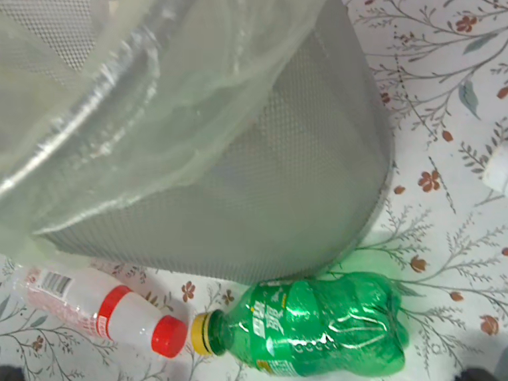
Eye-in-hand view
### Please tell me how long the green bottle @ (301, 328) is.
16.1 cm

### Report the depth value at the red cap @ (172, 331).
39.6 cm

